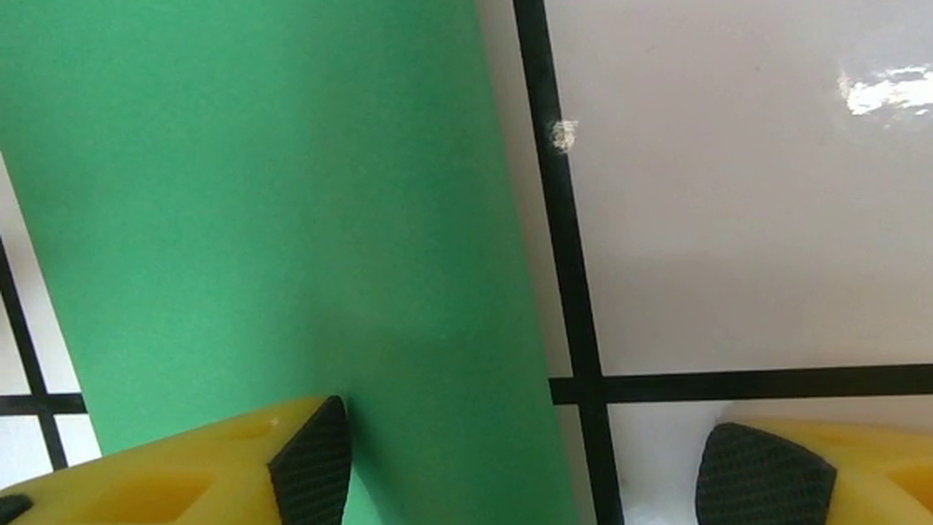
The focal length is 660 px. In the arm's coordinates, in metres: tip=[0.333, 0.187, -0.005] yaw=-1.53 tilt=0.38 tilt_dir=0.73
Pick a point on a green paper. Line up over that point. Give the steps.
Green paper: pixel (268, 112)
Going straight down, the gripper lands at: (545, 427)
Error right in the picture ≈ -0.032 m
Error up in the picture ≈ 0.045 m
Picture right, in the arm's axes = (cos(yaw), sin(yaw)) = (cos(-1.53), sin(-1.53)) = (0.041, -0.999)
Picture up, in the arm's axes = (-sin(yaw), cos(yaw)) = (0.999, 0.041)
Move = error right * picture right + error up * picture up = -0.032 * (0.041, -0.999) + 0.045 * (0.999, 0.041) = (0.044, 0.034) m
Goal = tip + move = (0.333, 0.187) + (0.044, 0.034) = (0.377, 0.221) m
Length of the move = sqrt(0.044^2 + 0.034^2) = 0.056 m
Lined up to begin with (within 0.02 m)? 0.056 >= 0.02, so no
